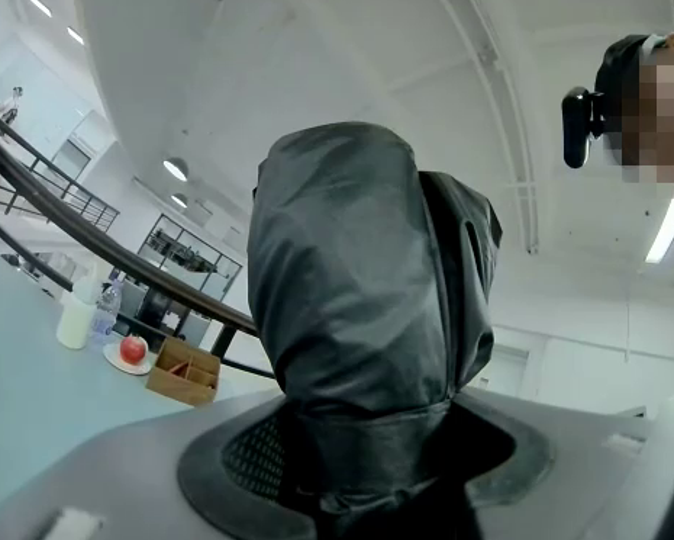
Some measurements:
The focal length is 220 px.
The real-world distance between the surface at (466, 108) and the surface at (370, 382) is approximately 9 feet.
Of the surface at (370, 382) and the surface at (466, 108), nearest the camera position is the surface at (370, 382).
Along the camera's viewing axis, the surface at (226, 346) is 3 feet out.
